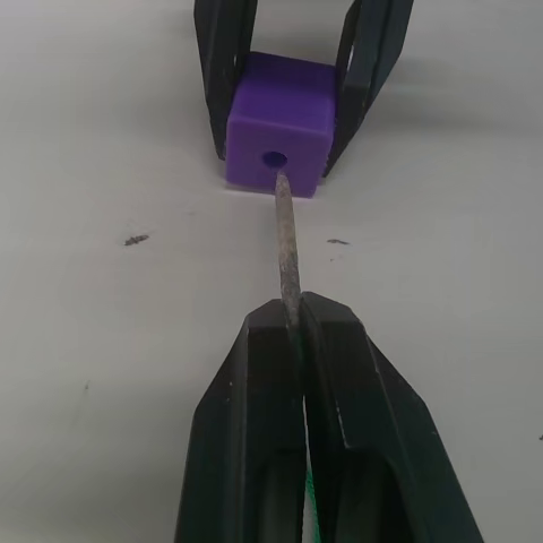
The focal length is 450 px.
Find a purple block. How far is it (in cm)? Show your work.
Location: (284, 104)
Opposite edges: (229, 116), (333, 134)
Size in the image = sqrt((333 - 229)^2 + (134 - 116)^2) = 106 px
True size: about 2.9 cm
Distance = focal length * true size / size in the image = 450 * 2.9 / 106 = 12.3 cm
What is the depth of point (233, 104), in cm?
12.6
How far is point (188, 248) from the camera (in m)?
0.13
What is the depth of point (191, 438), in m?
0.06
